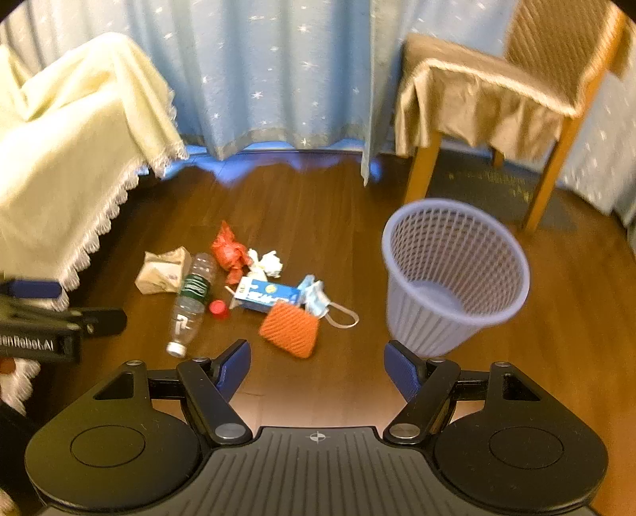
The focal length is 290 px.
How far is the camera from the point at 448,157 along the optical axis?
91.2 cm

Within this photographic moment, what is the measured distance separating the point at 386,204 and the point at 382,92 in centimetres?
30.0

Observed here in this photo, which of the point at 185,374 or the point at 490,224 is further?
the point at 490,224

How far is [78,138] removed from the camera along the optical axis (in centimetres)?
43.9

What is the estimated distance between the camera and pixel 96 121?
477mm

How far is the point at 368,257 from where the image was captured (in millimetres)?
656

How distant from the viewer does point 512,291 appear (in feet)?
1.261

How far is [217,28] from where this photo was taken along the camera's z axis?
54.7 cm

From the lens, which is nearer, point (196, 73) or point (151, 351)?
point (151, 351)

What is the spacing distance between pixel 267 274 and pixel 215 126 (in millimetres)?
501

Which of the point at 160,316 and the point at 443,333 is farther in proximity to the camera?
the point at 160,316

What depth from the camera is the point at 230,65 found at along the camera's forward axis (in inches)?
25.97

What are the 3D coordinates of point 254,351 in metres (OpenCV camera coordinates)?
(-0.114, 0.141, 0.534)

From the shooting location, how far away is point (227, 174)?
882mm

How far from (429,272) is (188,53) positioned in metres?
0.857

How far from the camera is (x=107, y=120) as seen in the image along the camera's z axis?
0.511 meters

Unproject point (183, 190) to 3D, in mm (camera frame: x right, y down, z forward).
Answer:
(-416, -266, 845)

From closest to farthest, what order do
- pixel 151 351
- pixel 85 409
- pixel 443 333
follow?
pixel 85 409 < pixel 443 333 < pixel 151 351

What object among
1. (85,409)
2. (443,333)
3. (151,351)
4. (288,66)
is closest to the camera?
(85,409)

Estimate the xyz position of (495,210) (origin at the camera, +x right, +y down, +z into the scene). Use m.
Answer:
(0.528, -0.191, 0.752)

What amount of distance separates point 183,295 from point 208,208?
330 mm

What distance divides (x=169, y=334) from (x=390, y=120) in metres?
0.774

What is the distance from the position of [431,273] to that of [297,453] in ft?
1.888
